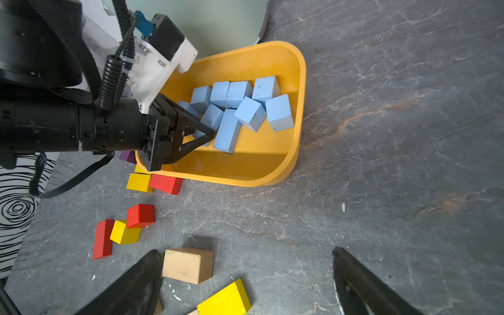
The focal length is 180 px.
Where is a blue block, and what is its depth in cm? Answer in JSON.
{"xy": [251, 113], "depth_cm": 23.5}
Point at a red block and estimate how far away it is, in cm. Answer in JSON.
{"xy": [102, 251], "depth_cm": 31.2}
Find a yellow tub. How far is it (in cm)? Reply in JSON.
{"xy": [261, 162], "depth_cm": 24.1}
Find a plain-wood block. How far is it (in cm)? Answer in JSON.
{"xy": [188, 266], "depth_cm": 21.6}
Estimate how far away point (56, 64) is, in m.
0.129
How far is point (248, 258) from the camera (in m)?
0.218
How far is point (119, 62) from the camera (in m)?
0.138
